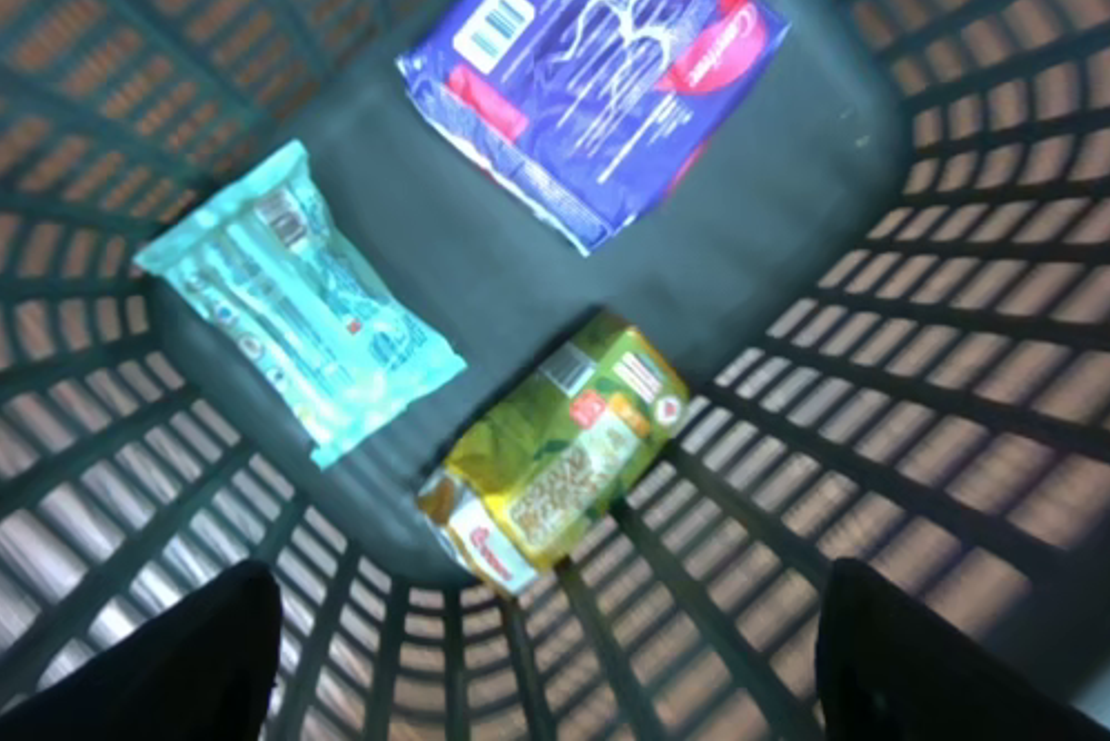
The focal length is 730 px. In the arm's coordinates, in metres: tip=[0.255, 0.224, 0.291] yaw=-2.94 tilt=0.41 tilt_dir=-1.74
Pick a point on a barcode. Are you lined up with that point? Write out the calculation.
Barcode: at (497, 25)
Spot straight below the gripper: (449, 369)
Gap right in the picture ≈ 0.017 m
Gap up in the picture ≈ 0.147 m
Picture right, in the arm's axes = (cos(yaw), sin(yaw)) = (cos(-2.94), sin(-2.94)) = (-0.980, -0.200)
Picture up, in the arm's axes = (-sin(yaw), cos(yaw)) = (0.200, -0.980)
Move = gap right × picture right + gap up × picture up = 0.017 × (-0.980, -0.200) + 0.147 × (0.200, -0.980) = (0.013, -0.147) m
New position = tip + move = (0.255, 0.224) + (0.013, -0.147) = (0.268, 0.077) m
Length of the move = √(0.013² + (-0.147)²) = 0.148 m
Lined up (within 0.02 m)? 0.148 ≥ 0.02, so no
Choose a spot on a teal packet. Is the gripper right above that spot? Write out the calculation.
Teal packet: at (274, 277)
Spot straight below the gripper: (449, 369)
Gap right in the picture ≈ -0.080 m
Gap up in the picture ≈ 0.044 m
Picture right, in the arm's axes = (cos(yaw), sin(yaw)) = (cos(-2.94), sin(-2.94)) = (-0.980, -0.200)
Picture up, in the arm's axes = (-sin(yaw), cos(yaw)) = (0.200, -0.980)
Move = gap right × picture right + gap up × picture up = -0.080 × (-0.980, -0.200) + 0.044 × (0.200, -0.980) = (0.087, -0.027) m
New position = tip + move = (0.255, 0.224) + (0.087, -0.027) = (0.342, 0.197) m
Length of the move = √(0.087² + (-0.027)²) = 0.091 m
Lined up (within 0.02 m)? 0.091 ≥ 0.02, so no
